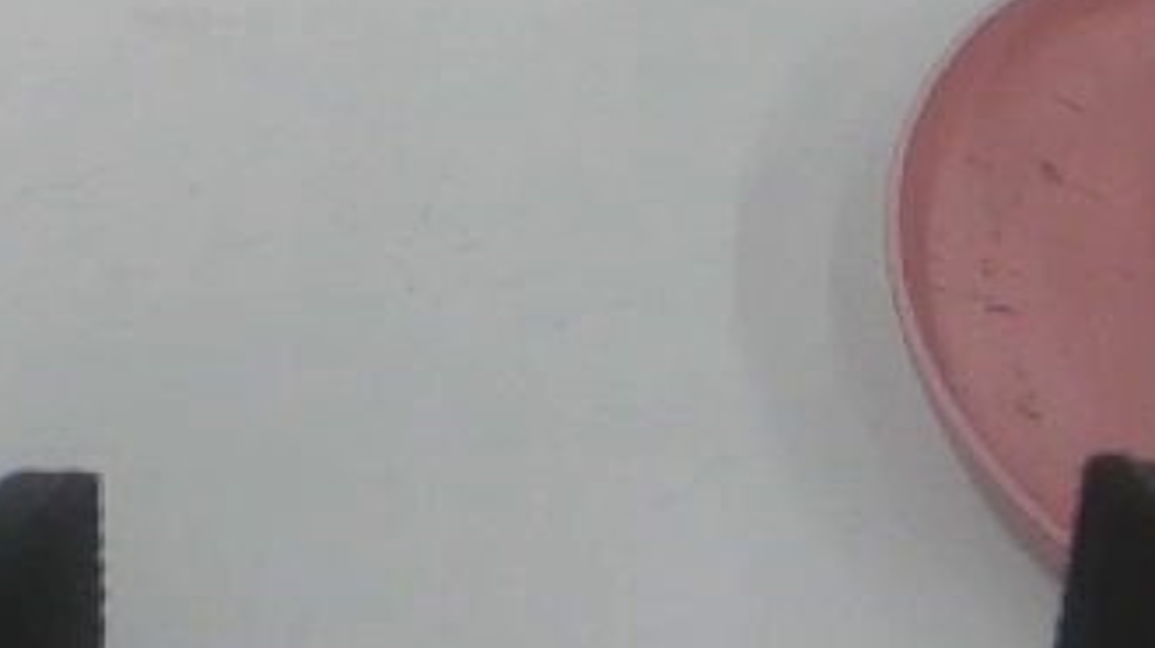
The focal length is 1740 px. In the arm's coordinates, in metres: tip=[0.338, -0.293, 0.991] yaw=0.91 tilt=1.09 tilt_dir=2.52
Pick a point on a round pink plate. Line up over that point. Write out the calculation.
Round pink plate: at (1107, 239)
Spot straight below the gripper: below the image
Error right in the image ≈ 0.117 m
Error up in the image ≈ 0.200 m
Image right, in the arm's axes = (cos(yaw), sin(yaw)) = (cos(0.91), sin(0.91)) = (0.614, 0.790)
Image up, in the arm's axes = (-sin(yaw), cos(yaw)) = (-0.790, 0.614)
Move = error right × image right + error up × image up = 0.117 × (0.614, 0.790) + 0.200 × (-0.790, 0.614) = (-0.086, 0.215) m
Goal = tip + move = (0.338, -0.293) + (-0.086, 0.215) = (0.252, -0.078) m
Length of the move = √((-0.086)² + 0.215²) = 0.232 m
Already lined up (within 0.02 m)? 0.232 ≥ 0.02, so no
